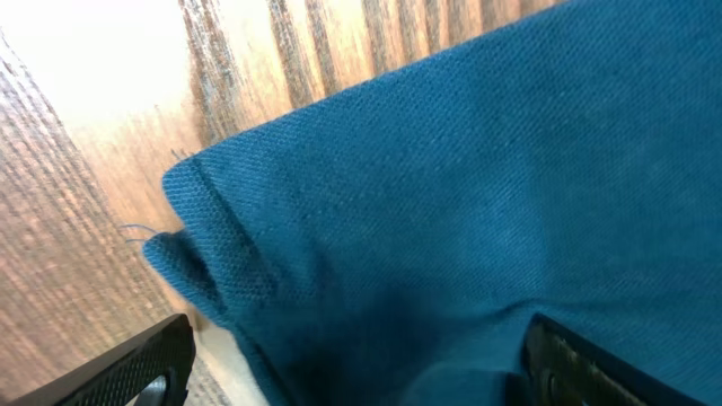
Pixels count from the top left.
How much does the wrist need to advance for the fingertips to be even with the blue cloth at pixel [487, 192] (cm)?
Roughly 0.6 centimeters.

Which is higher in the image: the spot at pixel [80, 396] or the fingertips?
The fingertips.

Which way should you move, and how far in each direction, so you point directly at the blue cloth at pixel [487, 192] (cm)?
Right by 3.0 centimeters and up by 3.7 centimeters.

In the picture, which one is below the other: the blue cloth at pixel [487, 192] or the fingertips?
The fingertips.

